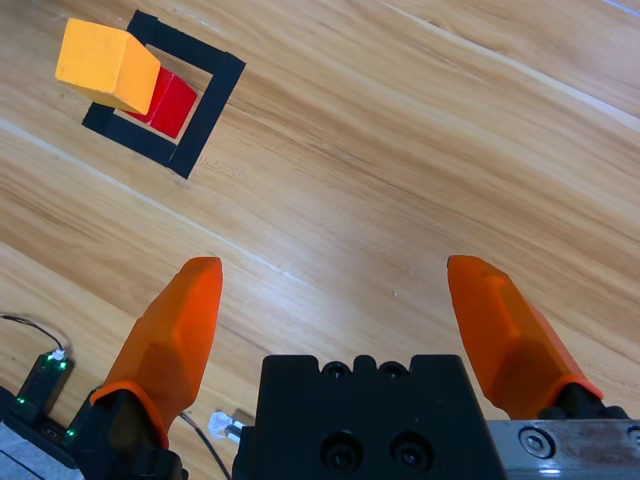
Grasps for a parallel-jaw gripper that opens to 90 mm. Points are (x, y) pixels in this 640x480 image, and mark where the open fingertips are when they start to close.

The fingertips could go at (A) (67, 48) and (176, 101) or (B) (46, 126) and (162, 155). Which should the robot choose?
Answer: A

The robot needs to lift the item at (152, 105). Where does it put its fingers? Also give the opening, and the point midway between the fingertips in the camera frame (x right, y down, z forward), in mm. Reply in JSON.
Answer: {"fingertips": [[96, 123], [154, 33]], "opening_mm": 73, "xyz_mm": [-132, -115, 263]}

